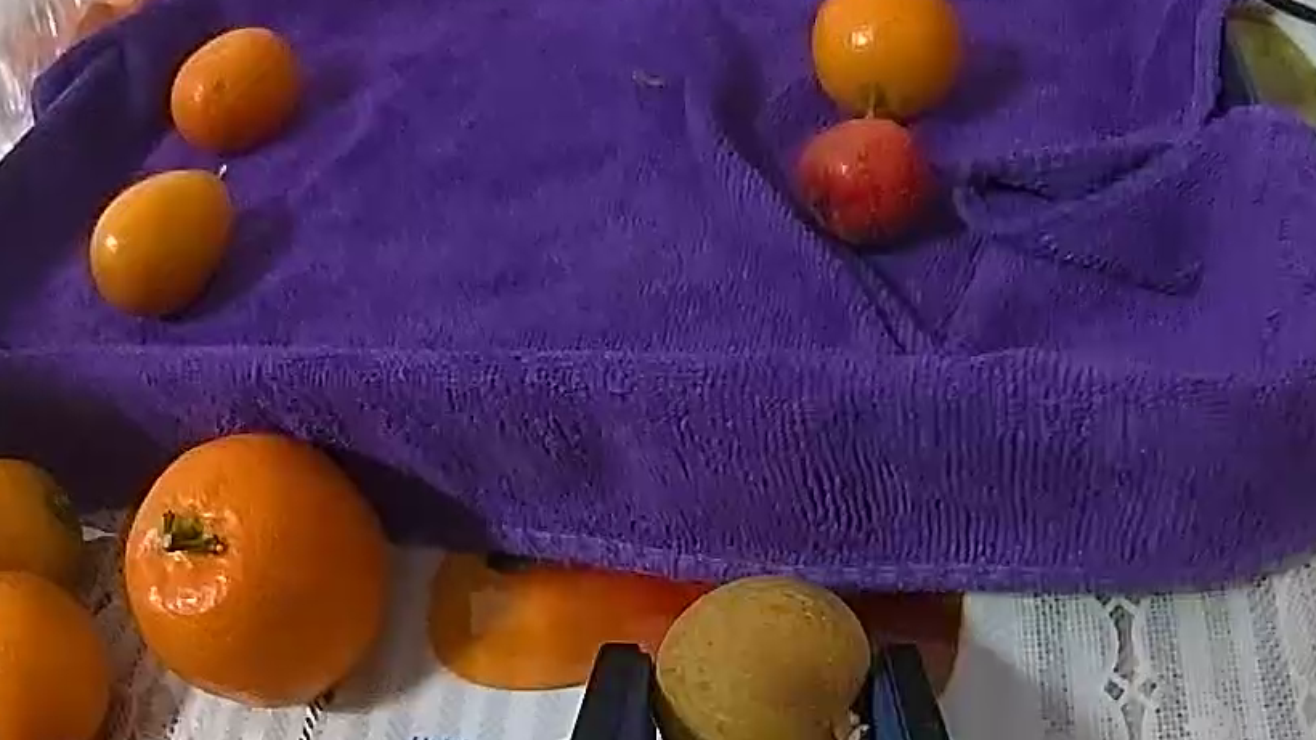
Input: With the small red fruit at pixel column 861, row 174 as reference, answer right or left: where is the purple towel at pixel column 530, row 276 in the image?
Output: left
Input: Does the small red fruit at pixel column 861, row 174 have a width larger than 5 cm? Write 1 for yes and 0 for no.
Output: 0
